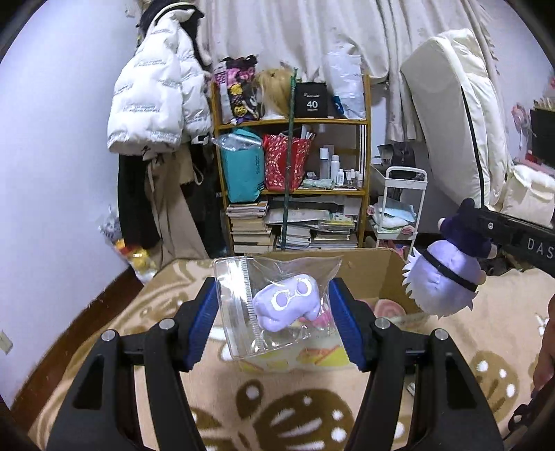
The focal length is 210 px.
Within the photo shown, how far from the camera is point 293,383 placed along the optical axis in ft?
0.741

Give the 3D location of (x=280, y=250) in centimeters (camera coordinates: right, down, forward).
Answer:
(3.1, 12.3, 109.9)

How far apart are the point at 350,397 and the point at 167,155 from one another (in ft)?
3.388

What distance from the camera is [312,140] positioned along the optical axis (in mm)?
915

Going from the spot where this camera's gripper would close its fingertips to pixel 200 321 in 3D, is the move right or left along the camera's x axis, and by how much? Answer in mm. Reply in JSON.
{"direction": "left", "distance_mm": 30}

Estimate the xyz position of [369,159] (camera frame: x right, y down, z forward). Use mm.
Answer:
(407, -288, 828)

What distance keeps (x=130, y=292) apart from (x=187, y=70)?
47.51 inches

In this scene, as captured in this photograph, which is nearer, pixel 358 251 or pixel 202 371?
pixel 202 371

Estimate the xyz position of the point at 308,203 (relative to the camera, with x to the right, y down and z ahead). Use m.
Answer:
(0.168, -0.114, 1.052)

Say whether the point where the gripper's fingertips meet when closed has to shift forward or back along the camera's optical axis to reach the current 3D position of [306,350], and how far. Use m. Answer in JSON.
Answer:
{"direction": "forward", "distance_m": 0.080}

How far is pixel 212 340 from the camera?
0.295m

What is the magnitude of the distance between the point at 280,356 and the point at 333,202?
0.906m

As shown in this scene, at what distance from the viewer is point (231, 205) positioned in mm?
1011

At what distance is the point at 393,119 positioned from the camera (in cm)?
88.8

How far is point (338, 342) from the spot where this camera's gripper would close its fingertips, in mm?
139

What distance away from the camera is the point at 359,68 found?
715 mm

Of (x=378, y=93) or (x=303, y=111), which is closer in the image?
(x=303, y=111)

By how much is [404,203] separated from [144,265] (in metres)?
1.418

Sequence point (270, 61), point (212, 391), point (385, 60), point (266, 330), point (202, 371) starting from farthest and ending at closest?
point (270, 61) > point (385, 60) > point (202, 371) > point (212, 391) > point (266, 330)

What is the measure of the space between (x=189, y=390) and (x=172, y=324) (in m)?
0.245

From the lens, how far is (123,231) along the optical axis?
0.826 metres

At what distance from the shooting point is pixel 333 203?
3.432 feet

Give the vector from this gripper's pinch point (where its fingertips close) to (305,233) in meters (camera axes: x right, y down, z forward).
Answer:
(0.152, 0.003, 0.935)

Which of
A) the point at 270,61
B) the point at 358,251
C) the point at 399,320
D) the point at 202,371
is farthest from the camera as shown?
the point at 270,61

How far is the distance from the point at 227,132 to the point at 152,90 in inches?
16.52

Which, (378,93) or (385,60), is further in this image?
(378,93)

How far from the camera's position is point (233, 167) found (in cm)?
89.0
